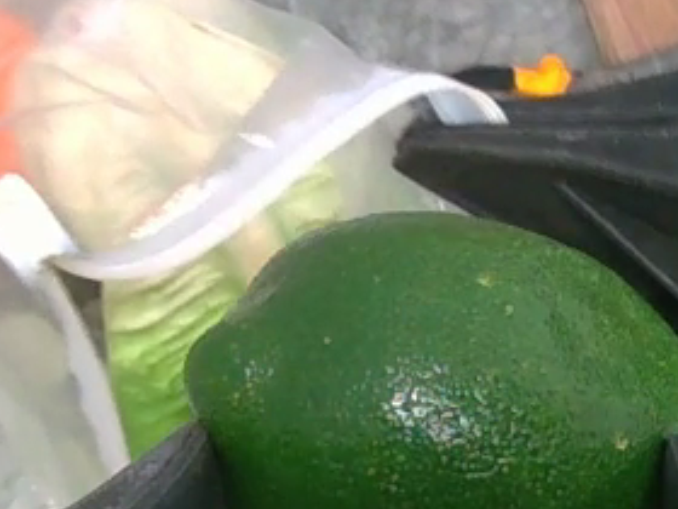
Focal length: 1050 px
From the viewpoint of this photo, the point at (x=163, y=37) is 27 centimetres away.
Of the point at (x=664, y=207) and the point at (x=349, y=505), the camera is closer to the point at (x=349, y=505).
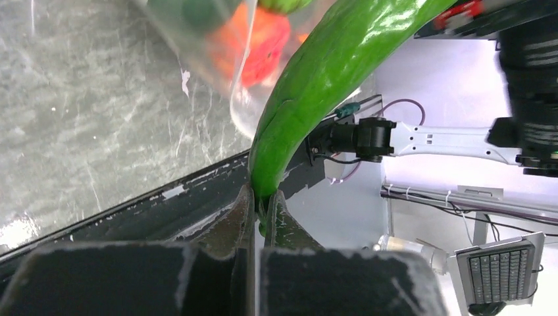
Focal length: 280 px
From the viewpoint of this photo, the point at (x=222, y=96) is 42 centimetres away.
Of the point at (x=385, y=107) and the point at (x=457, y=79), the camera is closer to the point at (x=457, y=79).
